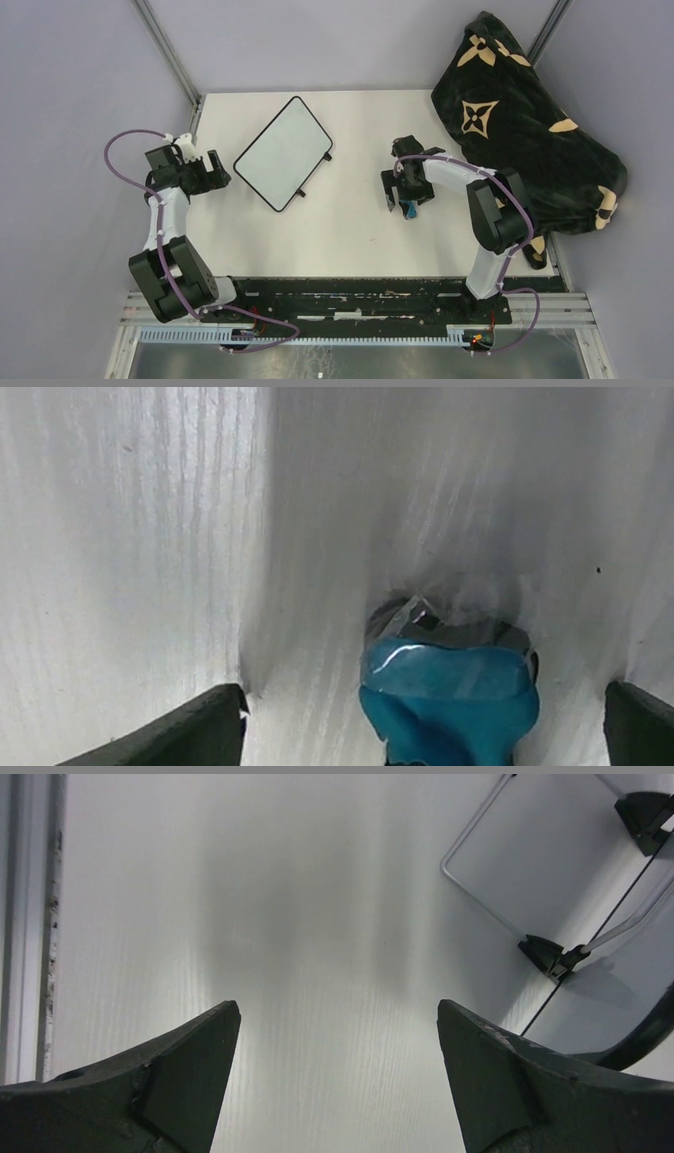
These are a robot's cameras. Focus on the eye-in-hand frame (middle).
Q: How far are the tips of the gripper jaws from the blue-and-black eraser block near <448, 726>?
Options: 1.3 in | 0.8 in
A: 0.8 in
